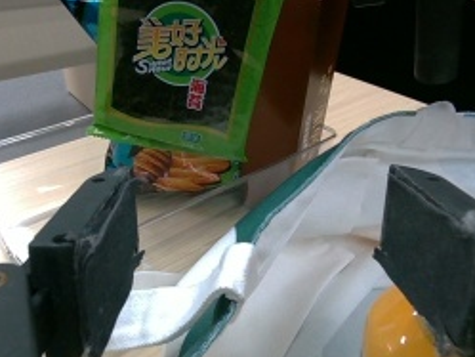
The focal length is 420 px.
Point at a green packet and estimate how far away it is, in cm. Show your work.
Pixel: (187, 14)
Opposite edges: (98, 29), (266, 54)
Size in the image = sqrt((266 - 98)^2 + (54 - 29)^2) = 170 px
True size: about 10.5 cm
Depth = focal length * true size / size in the image = 420 * 10.5 / 170 = 25.9 cm
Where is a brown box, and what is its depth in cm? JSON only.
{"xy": [304, 54], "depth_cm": 27.8}
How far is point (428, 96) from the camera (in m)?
1.194
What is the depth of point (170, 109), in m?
0.275
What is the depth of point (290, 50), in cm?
28.3
